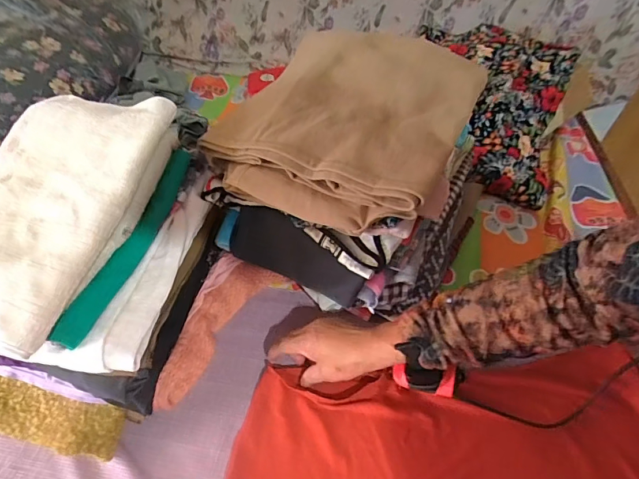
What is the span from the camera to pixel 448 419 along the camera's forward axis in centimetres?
50.6

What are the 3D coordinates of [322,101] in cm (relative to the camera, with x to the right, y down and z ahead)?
(0.1, -17.0, 51.8)

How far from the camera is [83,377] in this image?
381mm

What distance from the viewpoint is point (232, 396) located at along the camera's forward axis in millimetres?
511

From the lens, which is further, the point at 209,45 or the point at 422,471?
the point at 209,45

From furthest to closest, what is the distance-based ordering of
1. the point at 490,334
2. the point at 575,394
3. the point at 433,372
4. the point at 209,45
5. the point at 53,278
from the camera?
the point at 209,45 → the point at 575,394 → the point at 433,372 → the point at 490,334 → the point at 53,278

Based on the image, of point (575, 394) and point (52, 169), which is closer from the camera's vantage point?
point (52, 169)

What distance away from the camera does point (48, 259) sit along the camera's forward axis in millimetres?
359

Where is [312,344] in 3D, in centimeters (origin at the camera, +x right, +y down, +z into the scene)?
(-1.0, 12.6, 47.7)

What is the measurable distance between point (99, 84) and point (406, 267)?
870 mm

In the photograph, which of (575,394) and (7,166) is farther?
(575,394)

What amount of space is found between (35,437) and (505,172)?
0.834 m

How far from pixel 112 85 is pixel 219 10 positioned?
38.4cm

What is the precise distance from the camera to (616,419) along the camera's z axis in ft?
1.709

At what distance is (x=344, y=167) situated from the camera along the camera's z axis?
0.433 m

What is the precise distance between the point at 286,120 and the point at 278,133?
0.093ft

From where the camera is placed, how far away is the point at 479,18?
1.105 metres

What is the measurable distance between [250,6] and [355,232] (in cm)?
96.9

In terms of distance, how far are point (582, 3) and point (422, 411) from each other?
1114 mm

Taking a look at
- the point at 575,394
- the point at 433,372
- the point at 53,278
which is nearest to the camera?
the point at 53,278

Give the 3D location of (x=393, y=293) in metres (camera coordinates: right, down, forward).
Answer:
(0.091, 0.069, 0.515)

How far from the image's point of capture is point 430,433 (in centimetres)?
49.4

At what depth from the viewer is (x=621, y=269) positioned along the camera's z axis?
33.5cm
